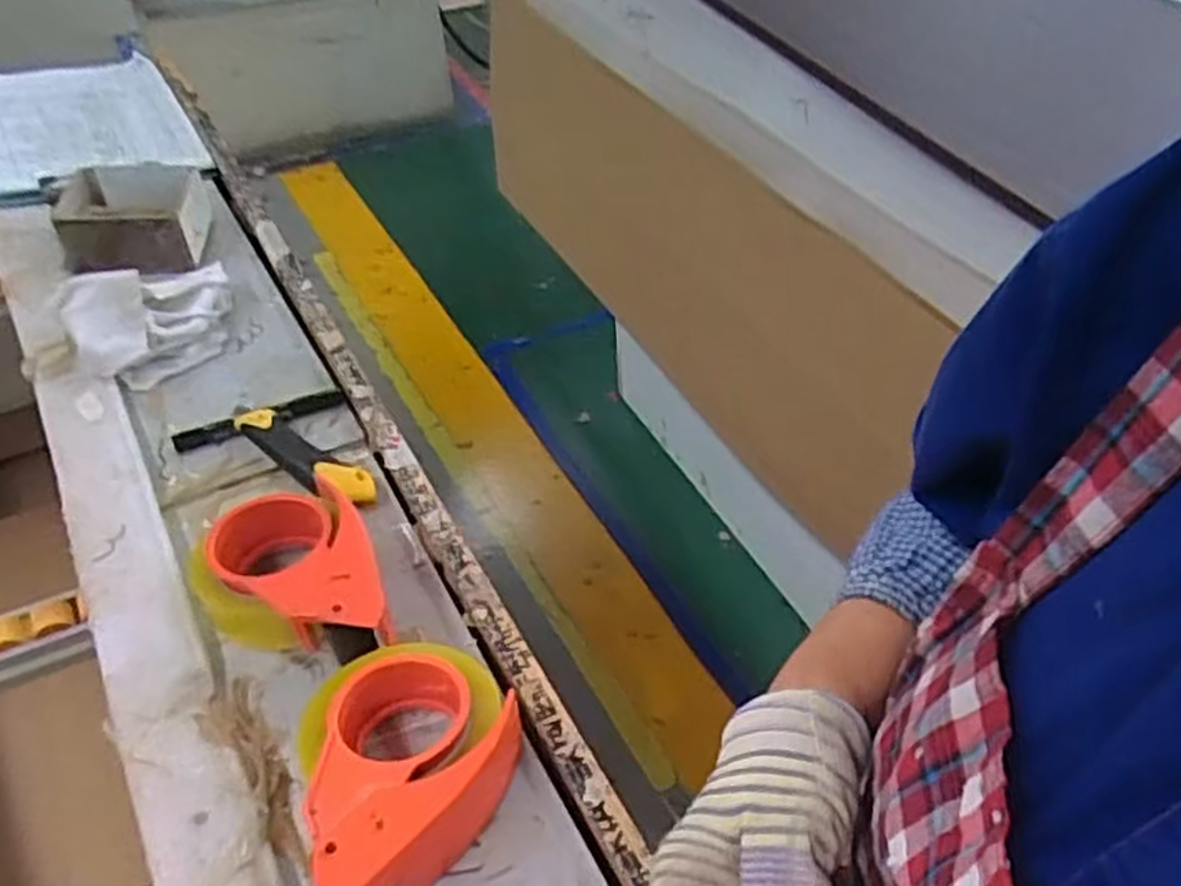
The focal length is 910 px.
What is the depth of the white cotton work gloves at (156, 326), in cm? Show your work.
Opposite edges: (57, 310), (233, 310)
Physical size: about 15.4 cm
Size in pixels = 233 - 57 = 176 px
Depth = focal length * physical size / size in pixels = 910 * 15.4 / 176 = 79.6 cm
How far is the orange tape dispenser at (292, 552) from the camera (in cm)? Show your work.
Opposite edges: (190, 565), (379, 566)
Physical size: about 12.7 cm
Size in pixels = sqrt((379 - 190)^2 + (566 - 565)^2) = 189 px
Depth = focal length * physical size / size in pixels = 910 * 12.7 / 189 = 61.1 cm
